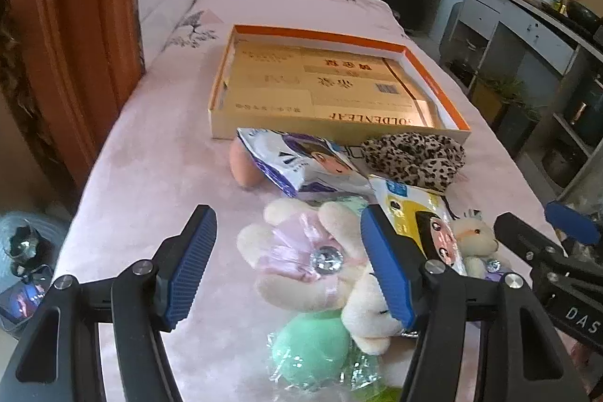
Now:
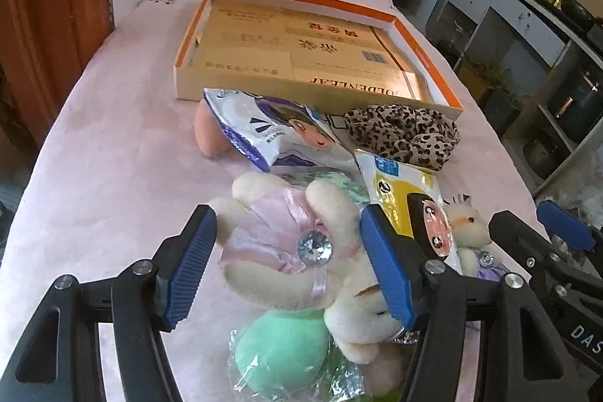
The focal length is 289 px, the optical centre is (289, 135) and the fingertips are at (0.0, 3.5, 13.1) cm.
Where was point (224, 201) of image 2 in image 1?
[256, 227]
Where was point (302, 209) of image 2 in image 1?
[315, 229]
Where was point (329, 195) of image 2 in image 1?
[337, 215]
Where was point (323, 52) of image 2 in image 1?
[340, 88]
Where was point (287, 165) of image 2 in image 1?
[311, 192]
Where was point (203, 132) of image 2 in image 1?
[239, 166]
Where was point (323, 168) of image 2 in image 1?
[343, 193]
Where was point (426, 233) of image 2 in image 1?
[433, 245]
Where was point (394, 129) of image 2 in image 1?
[404, 155]
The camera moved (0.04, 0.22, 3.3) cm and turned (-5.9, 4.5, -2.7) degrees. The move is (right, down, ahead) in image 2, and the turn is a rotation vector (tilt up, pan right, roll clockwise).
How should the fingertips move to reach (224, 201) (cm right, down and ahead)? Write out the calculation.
Match in image 1: (256, 227)
Lens distortion: too large to triangulate
Estimated depth ≈ 12.4 cm
Right of the camera ≈ -2.9 cm
Down from the camera ≈ 3.0 cm
Offset = (right, down, depth) - fingertips = (-2.9, 3.0, 12.4) - (0.0, 3.5, 13.1) = (-2.9, -0.5, -0.7) cm
Between the fingers? maybe
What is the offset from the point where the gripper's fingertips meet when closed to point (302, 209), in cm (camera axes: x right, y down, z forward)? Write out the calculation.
Match in image 1: (315, 229)
Lens distortion: too large to triangulate
Estimated depth ≈ 11.6 cm
Right of the camera = (x - centre x) × depth / focal length = (302 - 289) × 11.6 / 289 = 0.5 cm
Down from the camera = (y - centre y) × depth / focal length = (209 - 135) × 11.6 / 289 = 3.0 cm
Offset = (right, down, depth) - fingertips = (0.5, 3.0, 11.6) - (0.0, 3.5, 13.1) = (0.5, -0.5, -1.5) cm
Between the fingers? yes
